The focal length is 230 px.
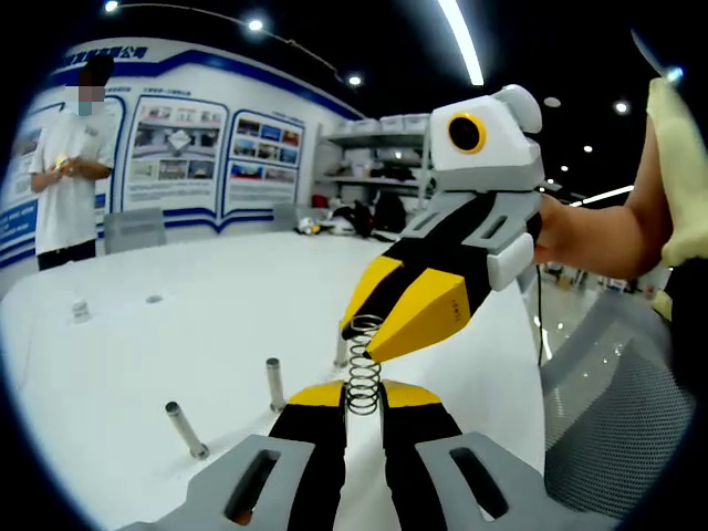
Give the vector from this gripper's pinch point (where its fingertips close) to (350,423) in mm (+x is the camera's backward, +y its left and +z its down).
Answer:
(-66, 11, 80)

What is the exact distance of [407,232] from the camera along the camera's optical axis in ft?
0.473

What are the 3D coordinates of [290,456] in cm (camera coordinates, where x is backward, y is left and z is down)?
(-4.7, 1.9, 5.1)

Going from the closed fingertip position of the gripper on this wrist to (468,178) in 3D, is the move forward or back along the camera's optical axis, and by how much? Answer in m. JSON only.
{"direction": "forward", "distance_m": 0.022}

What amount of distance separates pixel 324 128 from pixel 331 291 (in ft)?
9.637

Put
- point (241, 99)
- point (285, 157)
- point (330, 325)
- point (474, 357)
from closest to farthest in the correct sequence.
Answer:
point (474, 357) < point (330, 325) < point (241, 99) < point (285, 157)

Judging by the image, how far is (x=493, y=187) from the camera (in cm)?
12.7

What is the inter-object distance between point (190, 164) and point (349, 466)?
2306 mm

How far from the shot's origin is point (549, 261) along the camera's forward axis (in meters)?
0.160

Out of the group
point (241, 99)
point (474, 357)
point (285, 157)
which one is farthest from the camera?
point (285, 157)

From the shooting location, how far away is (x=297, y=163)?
2506 mm

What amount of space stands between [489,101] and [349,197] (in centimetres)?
331.8

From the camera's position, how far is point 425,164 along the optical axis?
75.59 inches

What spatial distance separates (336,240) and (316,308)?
78.2cm

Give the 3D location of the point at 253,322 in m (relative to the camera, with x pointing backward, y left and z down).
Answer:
(-0.329, 0.161, 0.078)

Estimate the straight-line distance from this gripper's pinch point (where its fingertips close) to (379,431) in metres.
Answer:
0.104

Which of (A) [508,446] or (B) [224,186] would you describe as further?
(B) [224,186]

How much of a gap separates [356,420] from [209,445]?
13.6 centimetres

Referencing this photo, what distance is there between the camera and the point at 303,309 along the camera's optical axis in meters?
0.398

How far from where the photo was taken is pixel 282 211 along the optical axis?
2.300 meters

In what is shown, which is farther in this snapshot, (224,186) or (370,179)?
(370,179)

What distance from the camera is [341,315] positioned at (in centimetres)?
39.0

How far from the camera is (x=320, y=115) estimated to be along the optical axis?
2.528 m

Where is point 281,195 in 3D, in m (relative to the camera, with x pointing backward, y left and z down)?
(-2.467, 0.875, -0.868)

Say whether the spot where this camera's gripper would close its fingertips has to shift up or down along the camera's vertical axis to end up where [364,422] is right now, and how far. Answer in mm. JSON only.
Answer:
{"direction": "down", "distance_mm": 80}

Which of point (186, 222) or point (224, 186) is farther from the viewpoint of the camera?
point (224, 186)

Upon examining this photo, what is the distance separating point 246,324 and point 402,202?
7.706 feet
